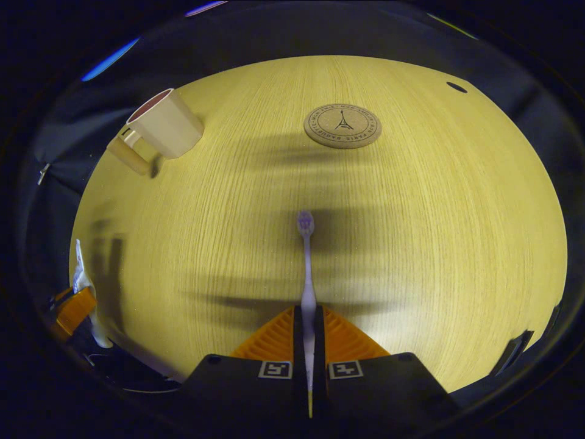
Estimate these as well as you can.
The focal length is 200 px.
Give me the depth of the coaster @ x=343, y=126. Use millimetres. Approx. 196 mm
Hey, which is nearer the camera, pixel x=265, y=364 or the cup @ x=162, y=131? Pixel x=265, y=364
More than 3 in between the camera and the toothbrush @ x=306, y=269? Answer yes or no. Yes
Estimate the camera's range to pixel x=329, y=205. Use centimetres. Approx. 16.6 cm
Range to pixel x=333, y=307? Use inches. Approx. 5.3 in
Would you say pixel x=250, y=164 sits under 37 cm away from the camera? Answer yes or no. Yes
